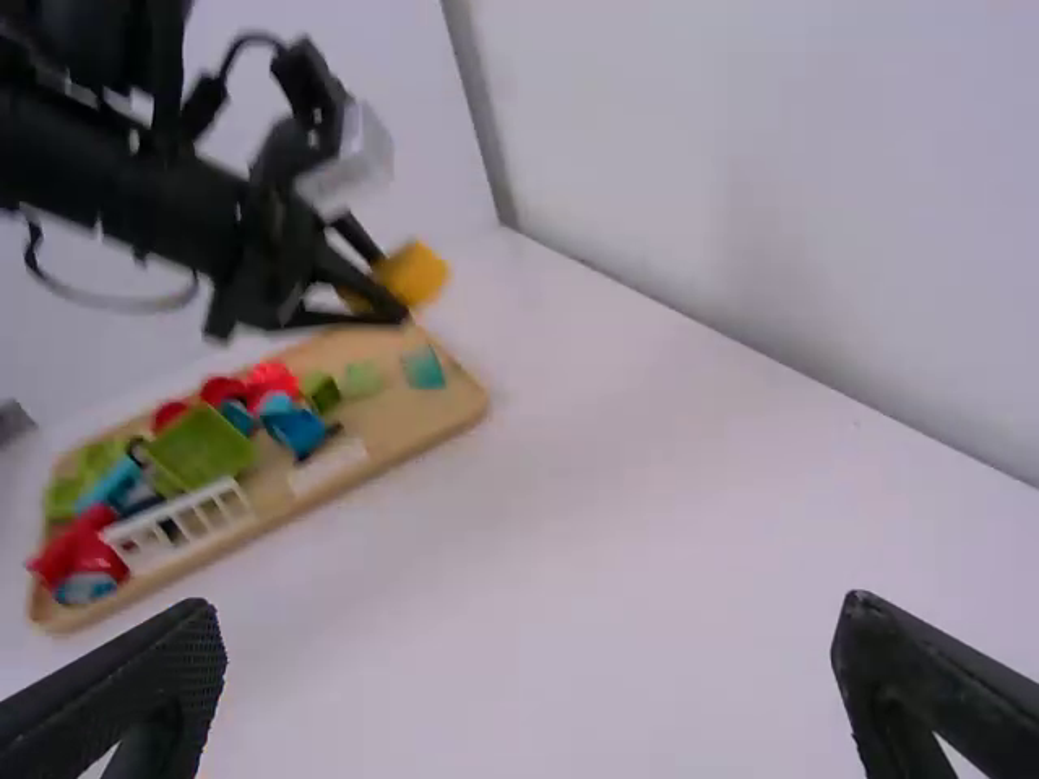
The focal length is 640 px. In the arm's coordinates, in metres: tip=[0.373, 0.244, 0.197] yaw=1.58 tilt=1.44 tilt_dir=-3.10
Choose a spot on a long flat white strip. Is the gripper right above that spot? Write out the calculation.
Long flat white strip: at (331, 469)
Where the gripper would land: below the picture
Error right in the picture ≈ -0.207 m
Error up in the picture ≈ 0.331 m
Picture right, in the arm's axes = (cos(yaw), sin(yaw)) = (cos(1.58), sin(1.58)) = (-0.009, 1.000)
Picture up, in the arm's axes = (-sin(yaw), cos(yaw)) = (-1.000, -0.009)
Move = error right × picture right + error up × picture up = -0.207 × (-0.009, 1.000) + 0.331 × (-1.000, -0.009) = (-0.329, -0.210) m
Goal = tip + move = (0.373, 0.244) + (-0.329, -0.210) = (0.044, 0.034) m
Length of the move = √((-0.329)² + (-0.210)²) = 0.390 m
Lined up (within 0.02 m)? 0.390 ≥ 0.02, so no
